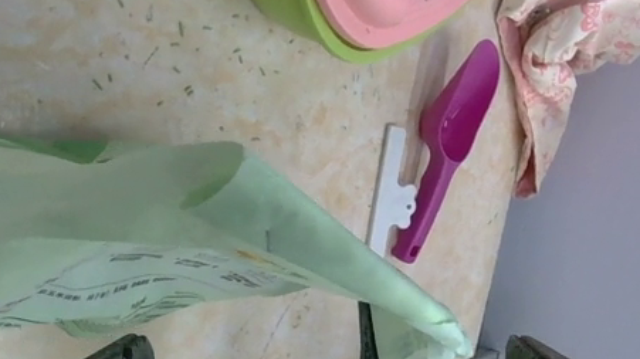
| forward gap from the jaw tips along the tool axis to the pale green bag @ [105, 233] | 4.1 cm |
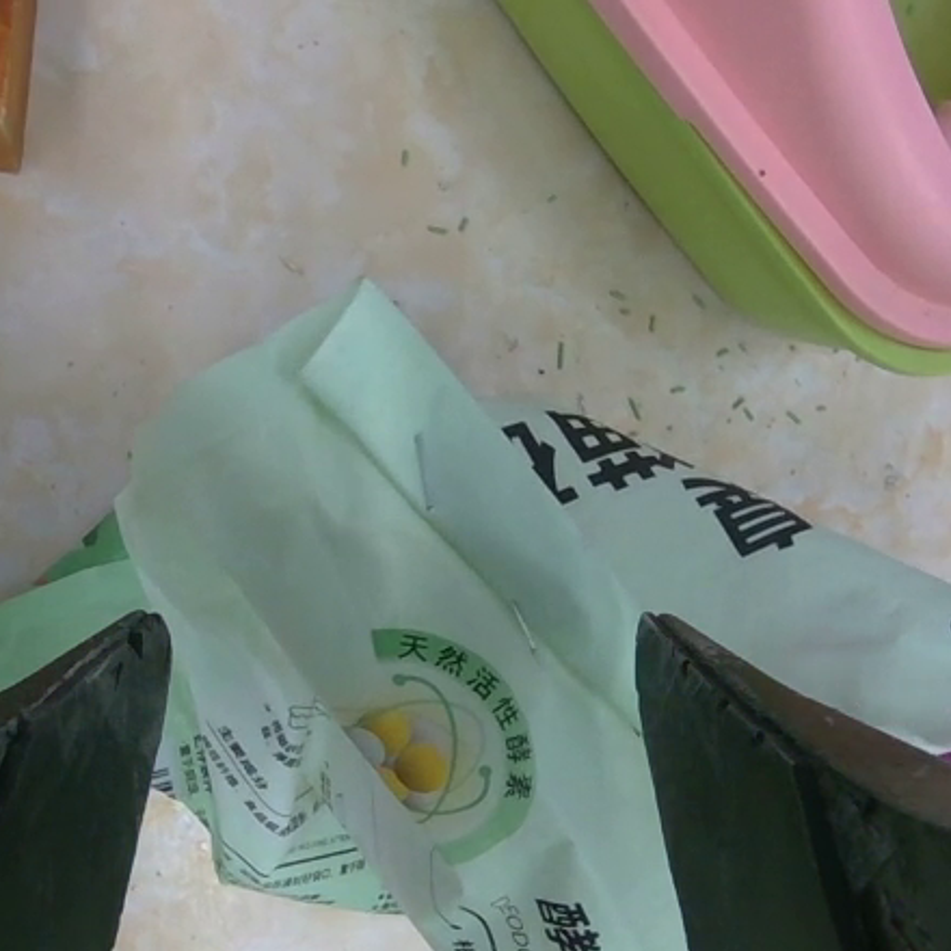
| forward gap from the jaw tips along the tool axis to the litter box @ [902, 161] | 16.8 cm |
